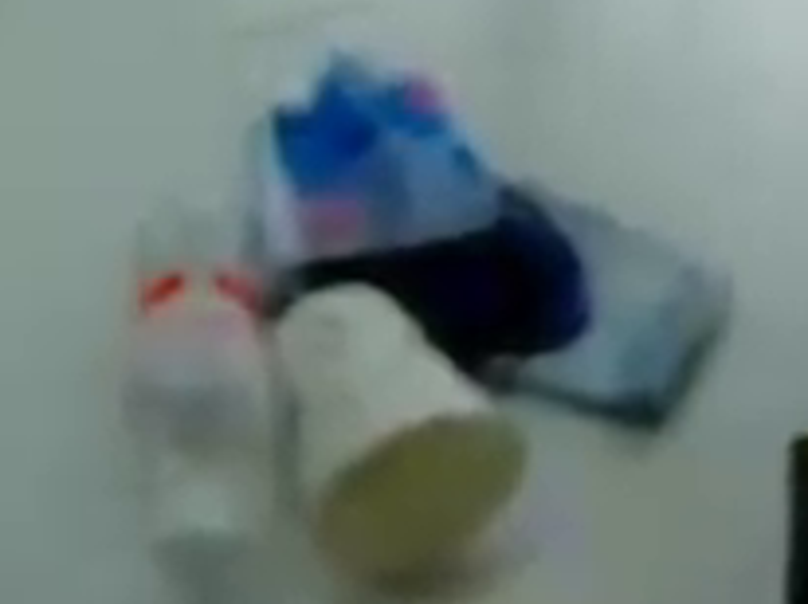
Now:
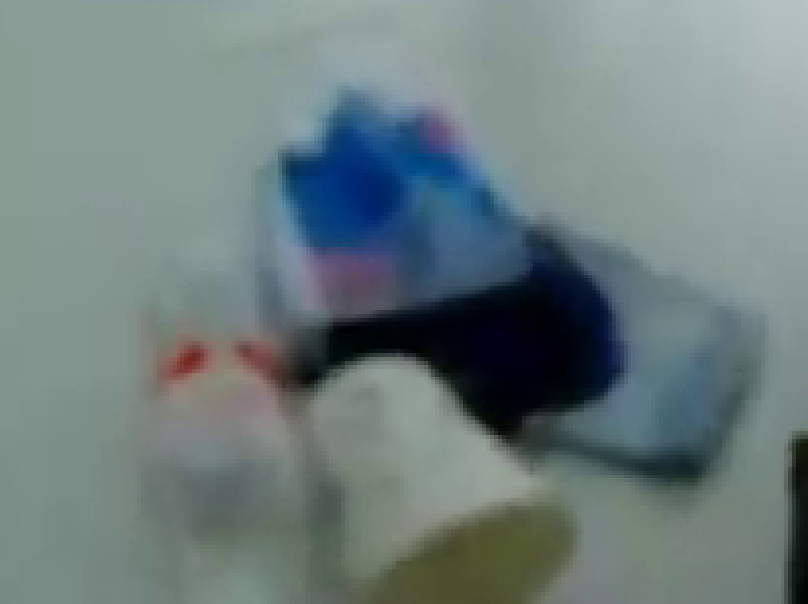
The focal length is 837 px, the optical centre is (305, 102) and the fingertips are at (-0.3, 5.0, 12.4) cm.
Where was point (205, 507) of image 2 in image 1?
[181, 425]
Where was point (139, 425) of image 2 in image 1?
[122, 359]
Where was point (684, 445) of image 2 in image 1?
[646, 390]
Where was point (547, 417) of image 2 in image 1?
[513, 360]
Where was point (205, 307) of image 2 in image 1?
[192, 245]
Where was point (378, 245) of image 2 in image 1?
[352, 187]
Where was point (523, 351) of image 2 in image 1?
[490, 294]
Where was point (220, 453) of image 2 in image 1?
[195, 374]
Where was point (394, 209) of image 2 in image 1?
[365, 152]
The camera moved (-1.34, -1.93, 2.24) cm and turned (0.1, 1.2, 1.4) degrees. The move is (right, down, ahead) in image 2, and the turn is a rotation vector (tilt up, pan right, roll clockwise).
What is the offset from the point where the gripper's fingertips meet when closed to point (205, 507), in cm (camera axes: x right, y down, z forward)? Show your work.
Same point in image 1: (181, 425)
Lens distortion: too large to triangulate
Depth by eye: about 23.8 cm
Right of the camera: about -3.1 cm
Down from the camera: about 12.7 cm
Offset = (right, down, depth) - fingertips = (-3.1, 12.7, 23.8) - (-0.3, 5.0, 12.4) = (-2.8, 7.7, 11.4) cm
Would the fingertips close on that exact spot? no
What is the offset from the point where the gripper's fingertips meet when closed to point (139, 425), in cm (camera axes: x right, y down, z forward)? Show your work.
Same point in image 1: (122, 359)
Lens distortion: too large to triangulate
Depth by eye: about 32.0 cm
Right of the camera: about -6.8 cm
Down from the camera: about 13.2 cm
Offset = (right, down, depth) - fingertips = (-6.8, 13.2, 32.0) - (-0.3, 5.0, 12.4) = (-6.5, 8.2, 19.6) cm
Would the fingertips close on that exact spot? no
